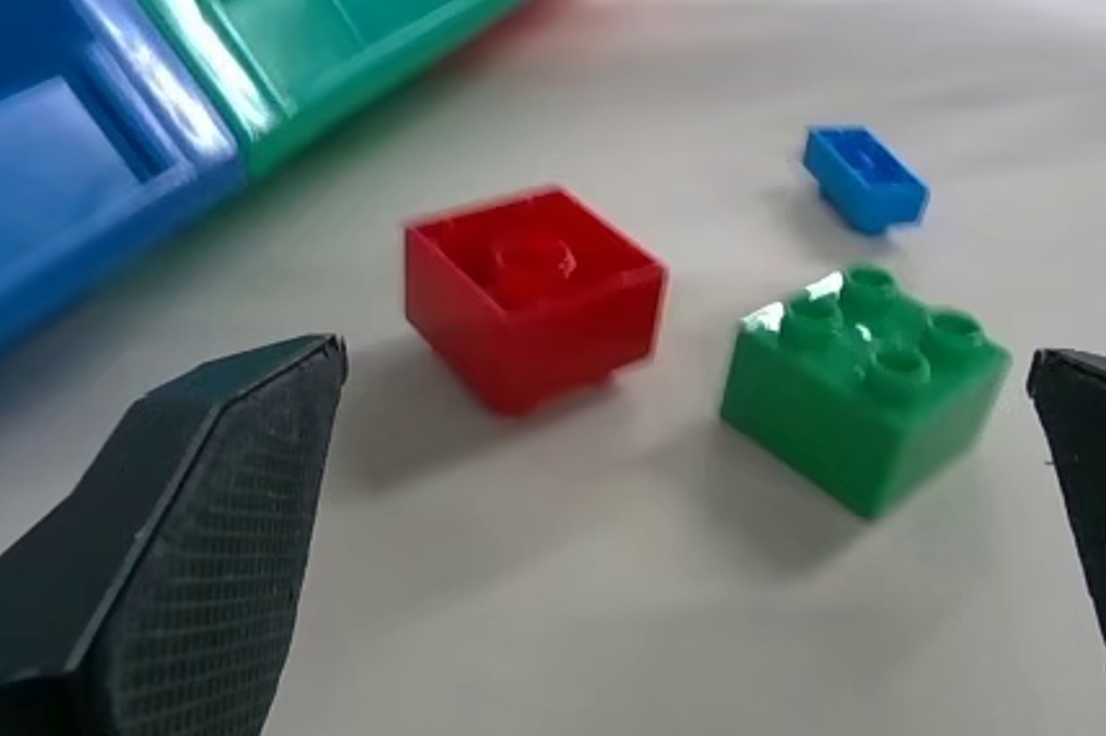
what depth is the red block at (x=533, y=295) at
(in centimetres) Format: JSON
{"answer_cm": 16.5}
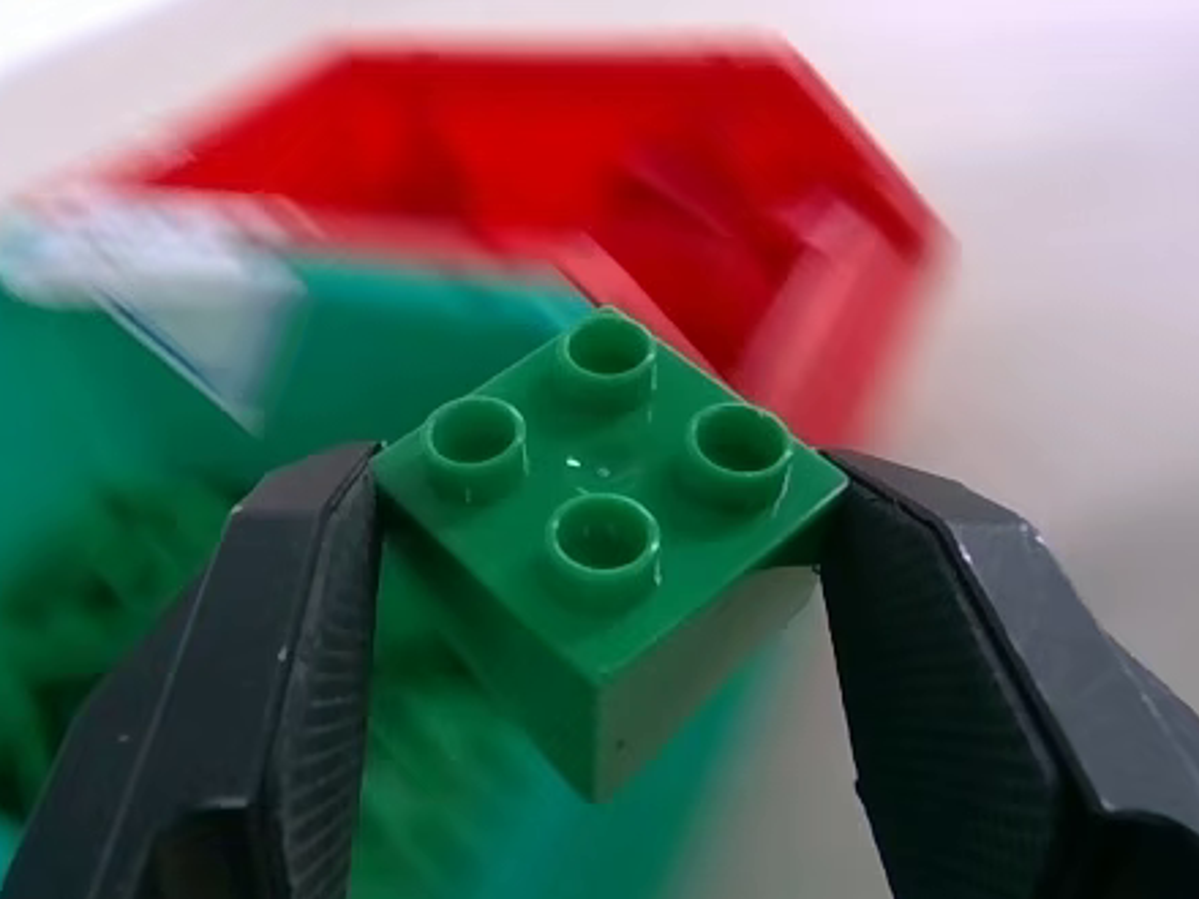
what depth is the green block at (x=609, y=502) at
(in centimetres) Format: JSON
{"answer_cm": 9.0}
